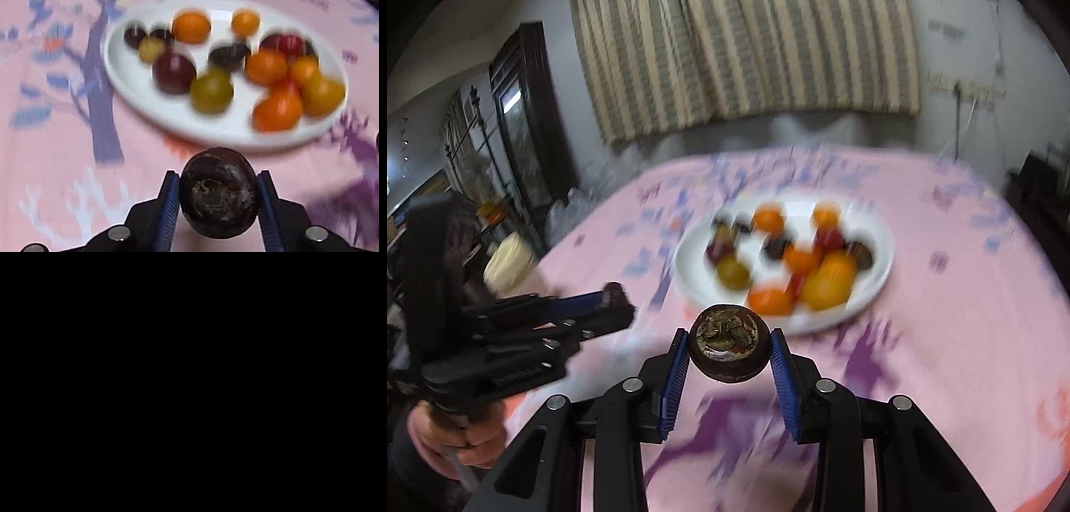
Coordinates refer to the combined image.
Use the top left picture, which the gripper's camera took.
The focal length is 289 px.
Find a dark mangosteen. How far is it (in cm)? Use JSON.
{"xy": [219, 199], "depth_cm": 10.9}
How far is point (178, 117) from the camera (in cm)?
24.2
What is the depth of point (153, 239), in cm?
7.6
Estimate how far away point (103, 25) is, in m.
0.33
